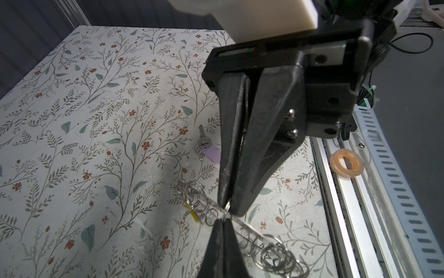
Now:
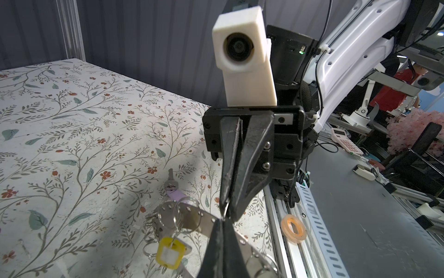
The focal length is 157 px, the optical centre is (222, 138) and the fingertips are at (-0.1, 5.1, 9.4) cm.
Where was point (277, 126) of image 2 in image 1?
[313, 71]
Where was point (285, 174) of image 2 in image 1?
[324, 135]
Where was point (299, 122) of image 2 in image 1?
[356, 60]
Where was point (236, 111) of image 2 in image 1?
[243, 60]
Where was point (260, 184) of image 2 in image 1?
[283, 156]
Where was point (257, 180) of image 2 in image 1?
[278, 153]
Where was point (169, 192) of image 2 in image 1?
[204, 150]
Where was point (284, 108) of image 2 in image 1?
[331, 33]
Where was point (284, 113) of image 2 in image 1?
[330, 43]
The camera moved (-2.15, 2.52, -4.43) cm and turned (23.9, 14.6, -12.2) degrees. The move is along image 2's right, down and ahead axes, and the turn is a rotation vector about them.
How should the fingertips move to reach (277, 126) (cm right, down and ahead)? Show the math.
In image 1: (313, 71)
Lens distortion: small
Corrected for the turn = (313, 71) rotated by (-23.9, -14.6, 12.2) degrees = (265, 156)
Disparity in y = 156 - 126 = 30 px
Pixels from centre = 156 - 138 = 18 px
Depth = (focal length * move down - pixels from centre * move ahead) / disparity = (157 * 2.52 - 18 * (-4.43)) / 30 = (395.64 - (-79.74)) / 30 = 475.38 / 30 = 15.8 cm
Right of the camera = (x - centre x) * depth / focal length = (277 - 222) * 15.8 / 157 = 5.5 cm
Down from the camera = (y - centre y) * depth / focal length = (126 - 138) * 15.8 / 157 = -1.2 cm
Offset = (right, down, depth) - fingertips = (5.5, -1.2, 15.8) - (-0.1, 5.1, 9.4) = (5.6, -6.3, 6.4) cm
Would the fingertips close on that exact spot? no
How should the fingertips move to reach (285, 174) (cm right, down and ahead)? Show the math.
In image 1: (324, 135)
Lens distortion: small
Corrected for the turn = (324, 135) rotated by (-23.9, -14.6, 12.2) degrees = (273, 218)
Disparity in y = 218 - 174 = 44 px
Pixels from centre = 218 - 138 = 80 px
Depth = (focal length * move down - pixels from centre * move ahead) / disparity = (157 * 2.52 - 80 * (-4.43)) / 44 = (395.64 - (-354.4)) / 44 = 750.04 / 44 = 17.0 cm
Right of the camera: about 6.9 cm
Down from the camera: about 3.7 cm
Offset = (right, down, depth) - fingertips = (6.9, 3.7, 17.0) - (-0.1, 5.1, 9.4) = (7.0, -1.4, 7.6) cm
Would the fingertips close on that exact spot? no
